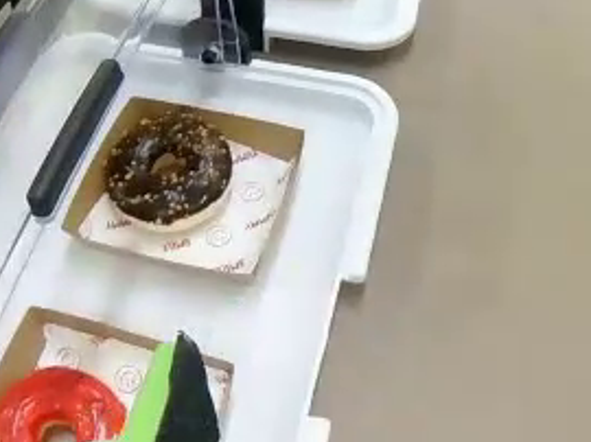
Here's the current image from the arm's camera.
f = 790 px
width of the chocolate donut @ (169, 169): 8.9cm
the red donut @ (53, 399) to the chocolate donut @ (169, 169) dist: 18.6cm
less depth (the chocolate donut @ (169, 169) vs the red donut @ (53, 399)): The red donut
